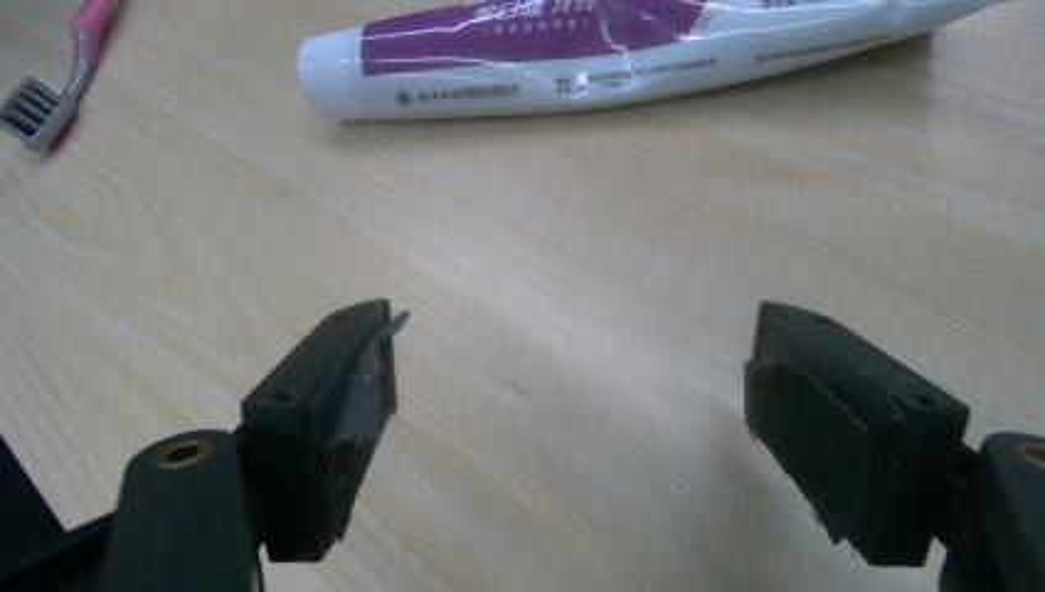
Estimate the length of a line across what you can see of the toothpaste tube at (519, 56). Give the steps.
Physical size ≈ 17.2 cm
Edge pixels: (299, 65), (885, 43)
Apparent size = √((885 − 299)² + (65 − 43)²) = 586 px
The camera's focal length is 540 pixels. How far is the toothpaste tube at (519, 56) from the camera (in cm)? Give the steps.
Depth = focal length × physical size / apparent size = 540 × 17.2 / 586 = 15.8 cm
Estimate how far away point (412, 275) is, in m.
0.157
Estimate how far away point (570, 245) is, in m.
0.152
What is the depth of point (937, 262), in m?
0.130
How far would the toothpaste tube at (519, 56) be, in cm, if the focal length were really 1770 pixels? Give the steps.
Depth = focal length × physical size / apparent size = 1770 × 17.2 / 586 = 52.0 cm
